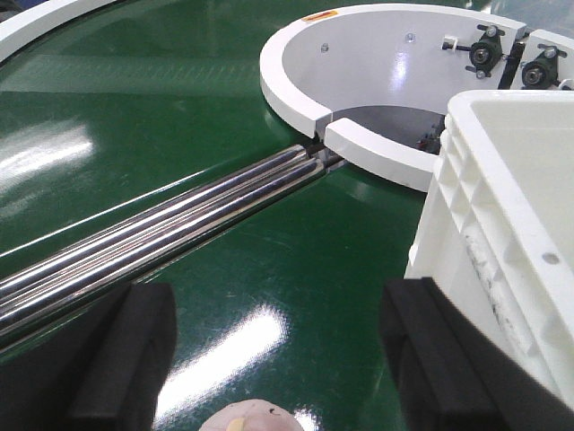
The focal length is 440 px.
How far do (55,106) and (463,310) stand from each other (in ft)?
2.209

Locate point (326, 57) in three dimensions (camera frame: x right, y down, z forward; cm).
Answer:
(10.5, -30.1, 95.8)

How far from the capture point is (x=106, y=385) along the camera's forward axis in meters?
0.081

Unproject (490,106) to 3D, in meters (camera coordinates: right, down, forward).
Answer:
(0.136, -0.058, 0.285)

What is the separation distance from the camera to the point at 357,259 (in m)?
0.476

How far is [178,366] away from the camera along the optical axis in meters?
0.384

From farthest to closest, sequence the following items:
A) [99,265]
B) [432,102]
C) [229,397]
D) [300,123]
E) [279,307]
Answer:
[432,102], [300,123], [99,265], [279,307], [229,397]

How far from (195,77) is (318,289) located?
50.5 cm

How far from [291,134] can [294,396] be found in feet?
1.281

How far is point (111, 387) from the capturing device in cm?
8.0

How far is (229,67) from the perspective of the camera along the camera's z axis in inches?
32.73

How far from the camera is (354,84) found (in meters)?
1.029

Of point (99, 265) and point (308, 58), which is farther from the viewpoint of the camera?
point (308, 58)

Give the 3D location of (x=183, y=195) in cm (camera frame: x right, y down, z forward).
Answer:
(-11.9, -0.1, 56.0)

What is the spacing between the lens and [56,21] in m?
0.952

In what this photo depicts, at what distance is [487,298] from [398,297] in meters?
0.182

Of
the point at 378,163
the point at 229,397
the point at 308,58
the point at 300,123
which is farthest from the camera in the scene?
the point at 308,58

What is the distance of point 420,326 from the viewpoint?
9.3 cm

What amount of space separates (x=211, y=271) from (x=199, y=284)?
0.063 ft

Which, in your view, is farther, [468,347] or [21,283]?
[21,283]

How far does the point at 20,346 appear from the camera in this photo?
16.06 inches

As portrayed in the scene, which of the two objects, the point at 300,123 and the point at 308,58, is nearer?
the point at 300,123

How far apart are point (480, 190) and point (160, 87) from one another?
64.5 centimetres
